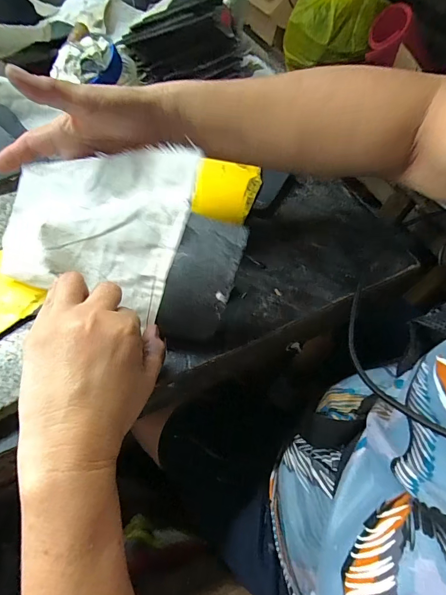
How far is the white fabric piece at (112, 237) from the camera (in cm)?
29.6
